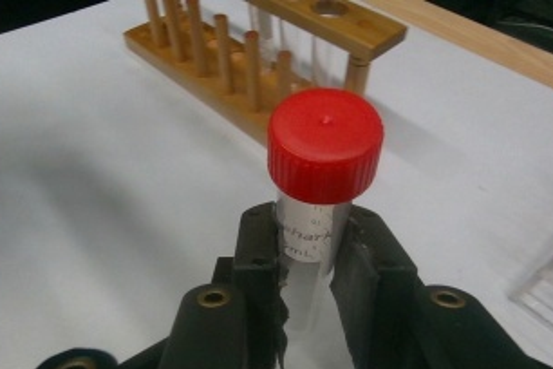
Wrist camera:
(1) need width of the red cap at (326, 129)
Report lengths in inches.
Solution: Approximately 0.7 inches.
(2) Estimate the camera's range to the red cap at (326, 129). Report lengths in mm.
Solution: Approximately 66 millimetres.
